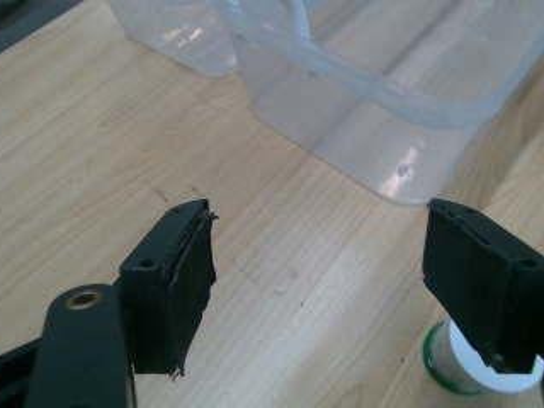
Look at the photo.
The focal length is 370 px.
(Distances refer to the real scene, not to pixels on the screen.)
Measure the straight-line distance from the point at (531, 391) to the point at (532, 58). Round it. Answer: 0.17 m.
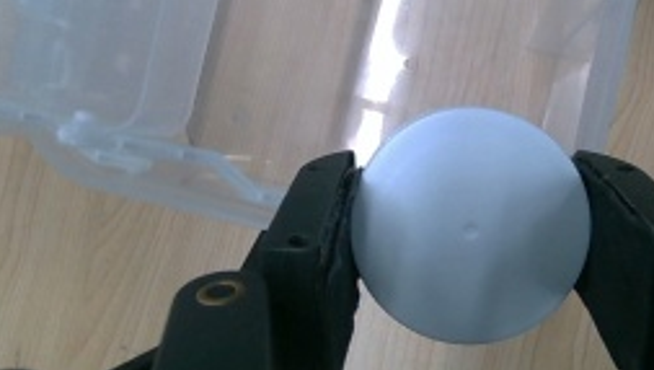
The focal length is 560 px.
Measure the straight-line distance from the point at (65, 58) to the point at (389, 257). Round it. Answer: 0.28 m.
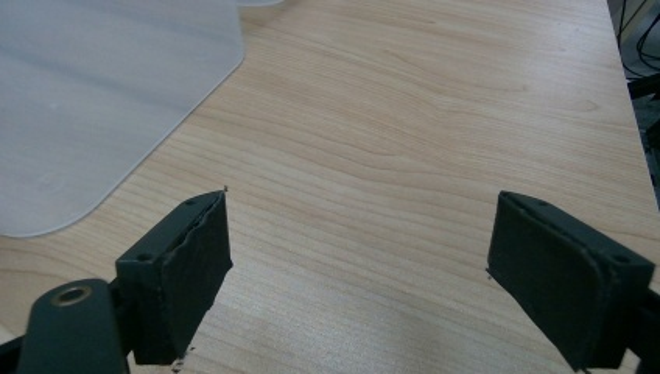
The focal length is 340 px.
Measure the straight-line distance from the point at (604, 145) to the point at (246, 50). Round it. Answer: 0.22 m.
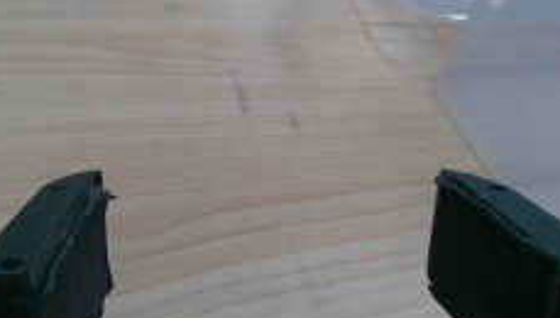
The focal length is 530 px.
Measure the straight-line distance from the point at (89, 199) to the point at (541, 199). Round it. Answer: 0.19 m.
